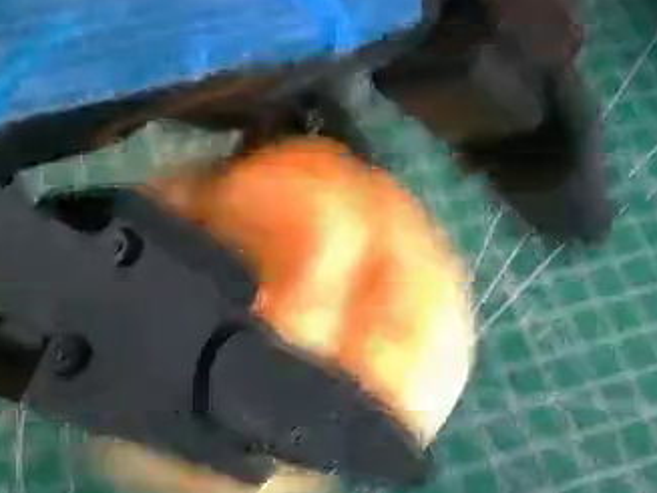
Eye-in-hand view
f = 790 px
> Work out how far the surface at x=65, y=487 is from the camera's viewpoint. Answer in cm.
16.8
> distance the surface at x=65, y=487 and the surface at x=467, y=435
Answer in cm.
8.5
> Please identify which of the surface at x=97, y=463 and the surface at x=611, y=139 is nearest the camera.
surface at x=97, y=463
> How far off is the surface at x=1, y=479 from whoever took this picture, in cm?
16.9
